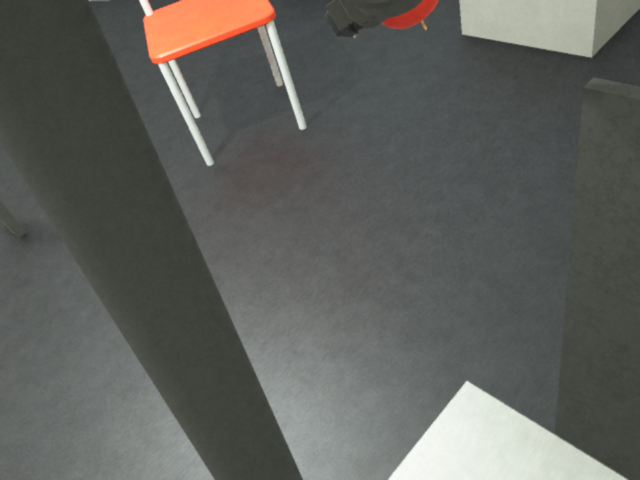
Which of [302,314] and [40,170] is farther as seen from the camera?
[302,314]

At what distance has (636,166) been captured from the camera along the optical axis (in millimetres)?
611

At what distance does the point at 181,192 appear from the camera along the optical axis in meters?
2.11

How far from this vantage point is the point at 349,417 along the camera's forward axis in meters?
1.33

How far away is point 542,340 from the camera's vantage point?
1.34 metres

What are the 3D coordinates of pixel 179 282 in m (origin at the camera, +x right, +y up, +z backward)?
(-0.055, -0.017, -0.225)

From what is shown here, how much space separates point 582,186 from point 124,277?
609 mm

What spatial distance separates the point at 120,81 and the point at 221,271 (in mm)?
1604

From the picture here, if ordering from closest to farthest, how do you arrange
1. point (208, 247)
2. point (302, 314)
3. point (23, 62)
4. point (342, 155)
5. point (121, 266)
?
point (23, 62)
point (121, 266)
point (302, 314)
point (208, 247)
point (342, 155)

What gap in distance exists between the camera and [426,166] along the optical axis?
6.153 ft

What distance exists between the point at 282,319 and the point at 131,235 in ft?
4.57

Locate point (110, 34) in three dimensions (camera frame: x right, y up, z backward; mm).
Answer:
(-1237, 1214, -3403)

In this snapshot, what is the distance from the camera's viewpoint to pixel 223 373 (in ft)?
0.85

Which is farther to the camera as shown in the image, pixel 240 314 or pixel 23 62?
pixel 240 314

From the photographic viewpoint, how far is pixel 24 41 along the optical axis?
16.0 cm

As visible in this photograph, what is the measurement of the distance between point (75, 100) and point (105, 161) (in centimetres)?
2.2

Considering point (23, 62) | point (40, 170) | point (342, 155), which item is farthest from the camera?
point (342, 155)

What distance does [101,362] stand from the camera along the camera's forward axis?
1.63m

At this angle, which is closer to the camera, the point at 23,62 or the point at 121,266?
the point at 23,62

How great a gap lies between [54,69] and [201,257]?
0.10 metres

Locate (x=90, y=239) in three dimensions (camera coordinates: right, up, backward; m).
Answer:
(-0.080, 0.000, -0.201)

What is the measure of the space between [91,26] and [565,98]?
2.02 m

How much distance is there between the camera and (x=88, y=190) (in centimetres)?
18.9
